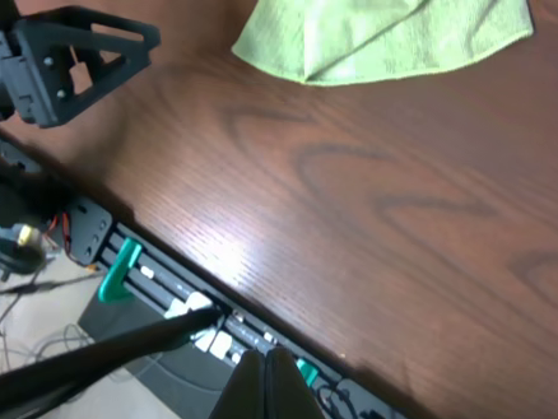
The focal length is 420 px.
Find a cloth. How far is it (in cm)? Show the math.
Pixel: (319, 42)
Opposite edges: (236, 42), (511, 42)
Span in the image = 511 - 236 = 275 px
Real span ≈ 28.0 cm
Distance = focal length * real span / span in the image = 420 * 28.0 / 275 = 42.8 cm
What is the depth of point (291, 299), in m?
0.439
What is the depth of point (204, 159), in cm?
47.8
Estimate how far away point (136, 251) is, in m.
0.471
